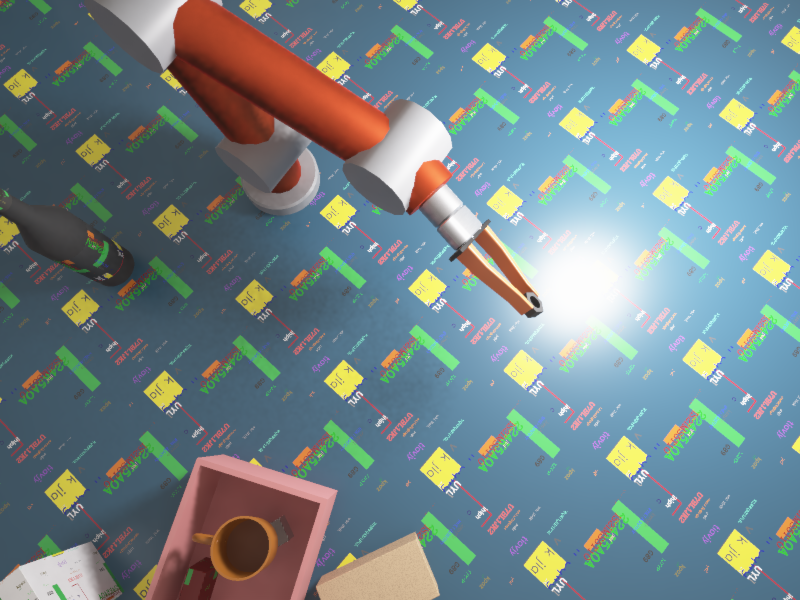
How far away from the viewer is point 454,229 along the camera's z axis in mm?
739

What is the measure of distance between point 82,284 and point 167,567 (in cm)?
51.6

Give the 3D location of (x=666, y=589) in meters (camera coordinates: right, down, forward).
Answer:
(0.418, 0.454, 0.857)

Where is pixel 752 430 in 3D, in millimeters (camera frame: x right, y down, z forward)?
(589, 218, 913)

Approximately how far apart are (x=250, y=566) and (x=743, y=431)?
2.701ft

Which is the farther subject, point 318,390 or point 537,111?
point 537,111

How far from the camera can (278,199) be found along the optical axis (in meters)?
0.98

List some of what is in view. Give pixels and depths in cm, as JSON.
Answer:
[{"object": "mug", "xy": [241, 547], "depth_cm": 82.4}]

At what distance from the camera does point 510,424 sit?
918 millimetres

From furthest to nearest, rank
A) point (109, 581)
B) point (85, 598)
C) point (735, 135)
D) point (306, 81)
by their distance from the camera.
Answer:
1. point (735, 135)
2. point (109, 581)
3. point (85, 598)
4. point (306, 81)

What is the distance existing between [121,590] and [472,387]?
643 mm

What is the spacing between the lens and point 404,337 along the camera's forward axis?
0.95 m

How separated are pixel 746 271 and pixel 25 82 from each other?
4.647 feet

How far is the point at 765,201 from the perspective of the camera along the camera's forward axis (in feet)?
3.31

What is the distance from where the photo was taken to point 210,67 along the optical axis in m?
0.68

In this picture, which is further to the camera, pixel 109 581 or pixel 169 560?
pixel 109 581

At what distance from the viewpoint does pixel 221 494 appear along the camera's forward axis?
2.926 feet

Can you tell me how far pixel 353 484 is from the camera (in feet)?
2.94
